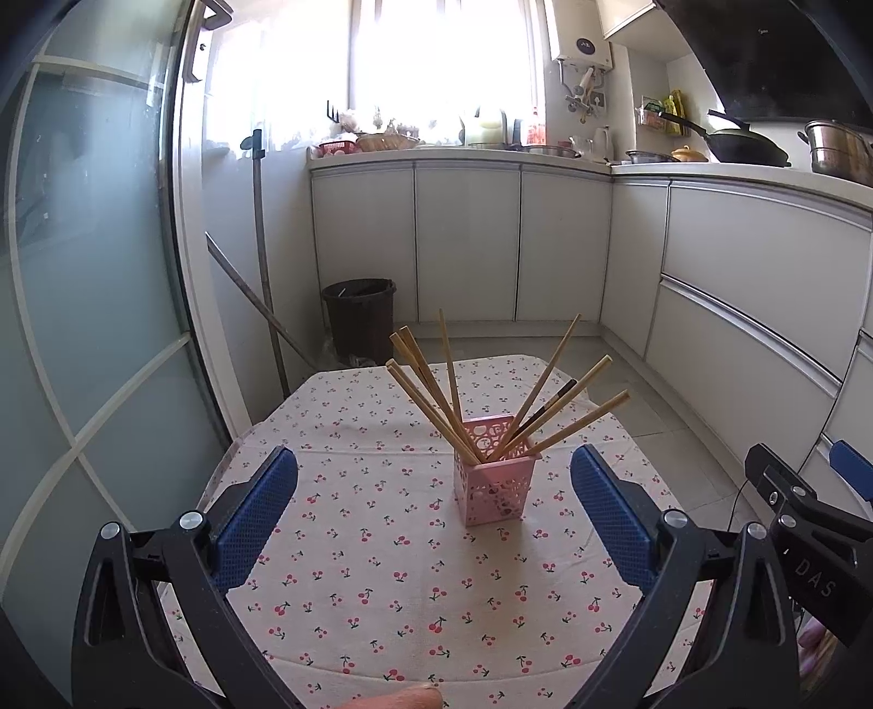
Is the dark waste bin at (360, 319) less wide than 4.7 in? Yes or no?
no

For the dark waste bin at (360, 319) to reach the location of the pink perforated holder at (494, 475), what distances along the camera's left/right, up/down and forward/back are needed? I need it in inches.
right: 11.8 in, down: 9.2 in, back: 30.1 in

